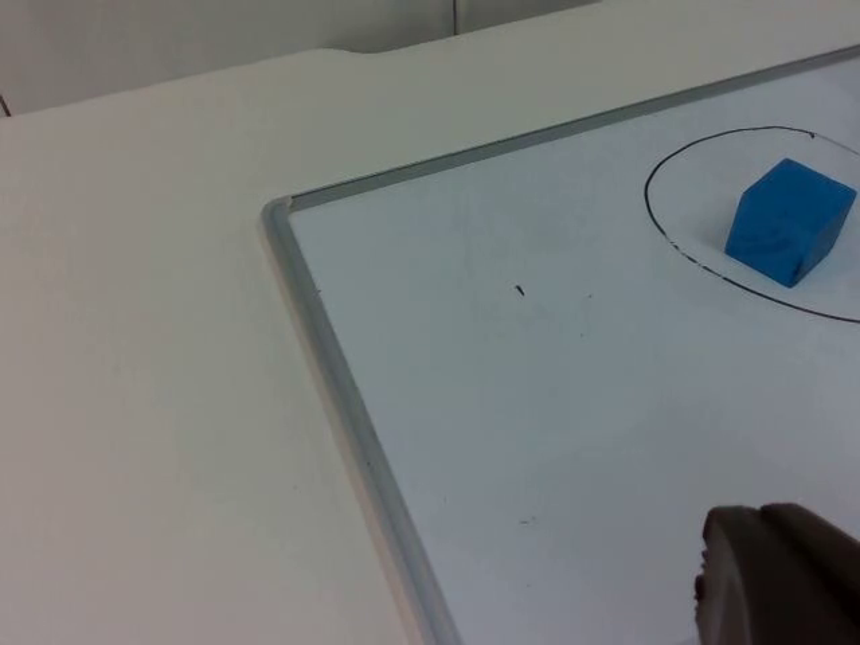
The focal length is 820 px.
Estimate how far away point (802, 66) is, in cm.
69.1
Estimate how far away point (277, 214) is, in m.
0.583
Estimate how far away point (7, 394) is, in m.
0.482
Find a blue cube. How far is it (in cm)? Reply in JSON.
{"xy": [789, 218], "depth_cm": 49.6}
